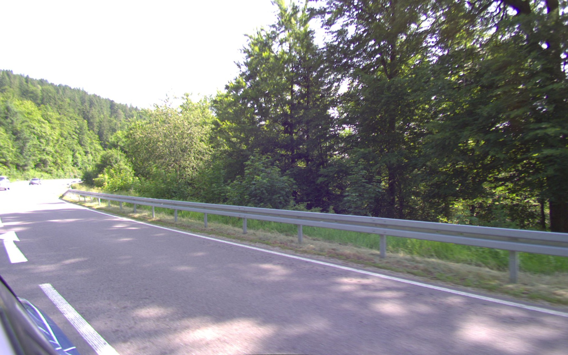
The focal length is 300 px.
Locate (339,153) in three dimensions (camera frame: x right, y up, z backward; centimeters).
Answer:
(452, 163, -2212)

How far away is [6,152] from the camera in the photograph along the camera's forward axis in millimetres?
62263

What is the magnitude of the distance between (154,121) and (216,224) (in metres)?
29.1

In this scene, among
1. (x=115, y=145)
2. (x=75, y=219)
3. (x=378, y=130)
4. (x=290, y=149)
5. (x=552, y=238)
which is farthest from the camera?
(x=115, y=145)

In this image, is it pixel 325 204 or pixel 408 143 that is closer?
pixel 408 143

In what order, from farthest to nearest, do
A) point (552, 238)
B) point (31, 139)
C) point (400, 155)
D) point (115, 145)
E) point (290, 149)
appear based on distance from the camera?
point (31, 139) > point (115, 145) > point (290, 149) > point (400, 155) > point (552, 238)

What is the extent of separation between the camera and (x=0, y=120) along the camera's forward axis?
69790mm

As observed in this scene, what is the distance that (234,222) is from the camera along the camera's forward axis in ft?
37.5

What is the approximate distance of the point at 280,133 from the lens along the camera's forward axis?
87.0 ft

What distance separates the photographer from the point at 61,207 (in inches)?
713

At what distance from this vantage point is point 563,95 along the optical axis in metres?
10.5

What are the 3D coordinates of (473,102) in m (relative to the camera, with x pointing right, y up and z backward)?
(8.43, 3.12, -12.83)

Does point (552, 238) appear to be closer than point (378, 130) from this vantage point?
Yes

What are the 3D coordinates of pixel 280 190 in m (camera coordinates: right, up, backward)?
(0.06, -0.61, -12.98)

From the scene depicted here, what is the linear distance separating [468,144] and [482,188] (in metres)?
1.85

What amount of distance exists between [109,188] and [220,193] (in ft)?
61.1

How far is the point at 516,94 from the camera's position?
12137 millimetres

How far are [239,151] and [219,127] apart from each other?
20159 mm

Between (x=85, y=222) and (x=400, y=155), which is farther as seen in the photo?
(x=400, y=155)

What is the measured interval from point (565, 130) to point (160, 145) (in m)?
35.4

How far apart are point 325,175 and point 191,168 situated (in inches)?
1039

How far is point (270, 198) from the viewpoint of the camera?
1177 centimetres

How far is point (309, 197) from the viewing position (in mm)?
23032
